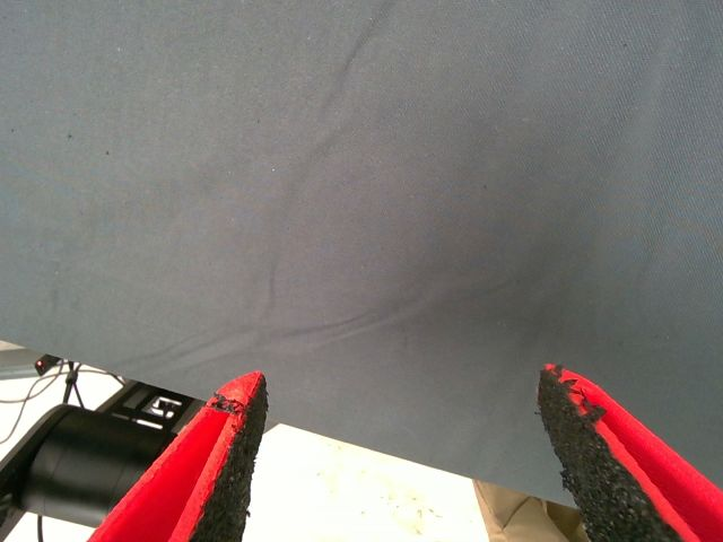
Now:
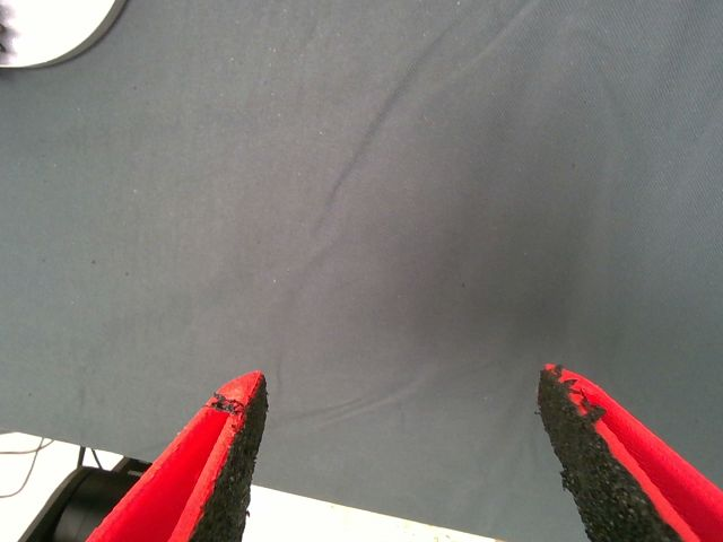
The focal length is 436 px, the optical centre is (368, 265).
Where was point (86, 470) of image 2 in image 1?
[67, 408]
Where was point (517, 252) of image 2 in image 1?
[549, 151]
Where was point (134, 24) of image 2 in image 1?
out of view
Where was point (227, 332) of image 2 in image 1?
[217, 229]
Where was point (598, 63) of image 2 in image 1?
out of view
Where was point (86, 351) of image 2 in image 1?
[60, 244]
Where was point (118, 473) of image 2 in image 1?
[101, 413]
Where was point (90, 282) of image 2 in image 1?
[66, 161]
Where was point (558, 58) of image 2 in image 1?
out of view
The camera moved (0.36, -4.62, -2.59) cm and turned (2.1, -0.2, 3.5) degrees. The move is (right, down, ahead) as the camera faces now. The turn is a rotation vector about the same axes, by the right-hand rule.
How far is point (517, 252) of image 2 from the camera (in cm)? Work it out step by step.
Match in image 1: (549, 151)
Lens distortion: small
With the camera's turn undone = (549, 151) rotated by (-2.1, 0.2, -3.5) degrees = (542, 157)
Parallax in y = 157 - 252 = -95 px
Pixels from centre = 157 - 265 = -108 px
Depth = (focal length * move down - pixels from centre * move ahead) / parallax = (436 * (-4.62) - (-108) * (-2.59)) / (-95) = (-2014.32 - 279.72) / (-95) = -2294.04 / (-95) = 24.1 cm
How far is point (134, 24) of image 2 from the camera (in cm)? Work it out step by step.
Match in image 1: out of view, so can't triangulate
Depth ≈ 20.2 cm
